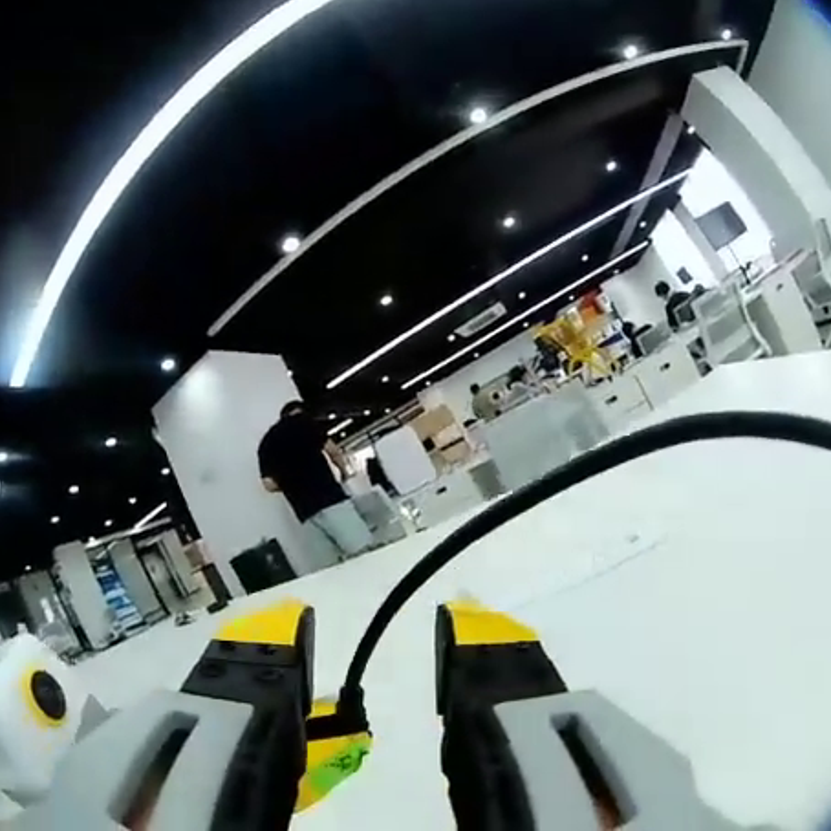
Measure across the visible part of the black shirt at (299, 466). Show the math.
Real span ≈ 64.7 cm
Edge pixels: (276, 423), (322, 509)
Span in pixels = √((322 − 276)² + (509 − 423)²) = 98 px
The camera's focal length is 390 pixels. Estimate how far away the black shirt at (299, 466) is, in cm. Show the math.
Depth = focal length × real span / span in pixels = 390 × 64.7 / 98 = 257.5 cm
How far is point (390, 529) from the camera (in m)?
2.516
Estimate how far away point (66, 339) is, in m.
2.371
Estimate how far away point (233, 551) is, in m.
2.922
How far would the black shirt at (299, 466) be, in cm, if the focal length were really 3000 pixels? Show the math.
Depth = focal length × real span / span in pixels = 3000 × 64.7 / 98 = 1980.6 cm
